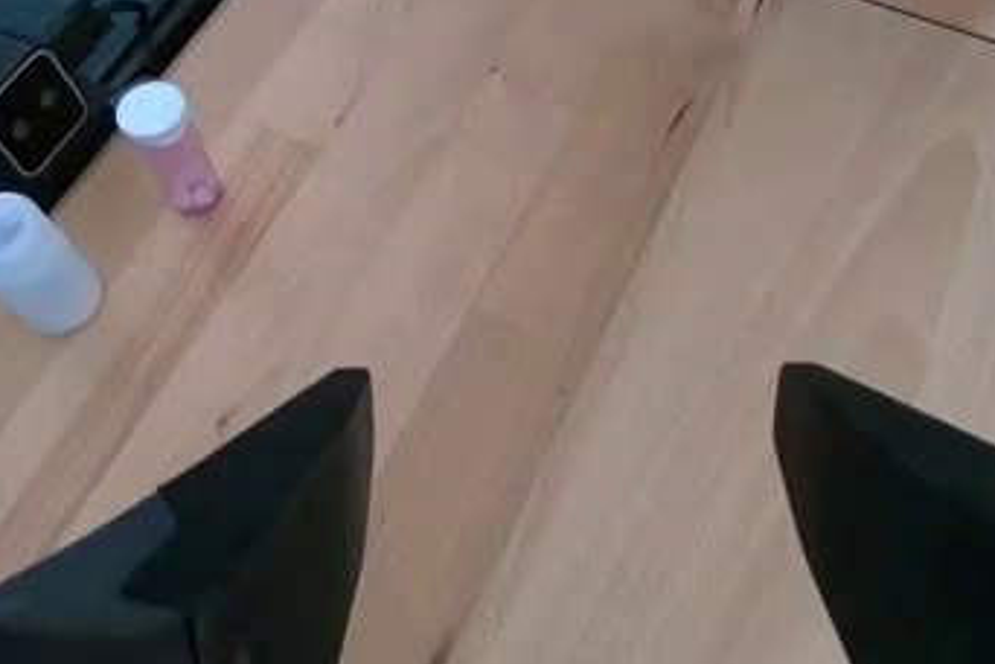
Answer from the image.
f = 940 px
### If a vertical line through the gripper splits the frame and I delete the piece lacking the round whitish cap at 152,106, is it the left or right piece that gets deleted? Answer in JSON.
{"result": "right"}

### If this image were displayed normally, would the small bottle at 13,243 show up on the left or right half? Answer in JSON.
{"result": "left"}

### Suppose a fan blew on the round whitish cap at 152,106 from the side that faces the centre of the picture. Which way would it get pushed, right or left? Answer in JSON.
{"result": "left"}

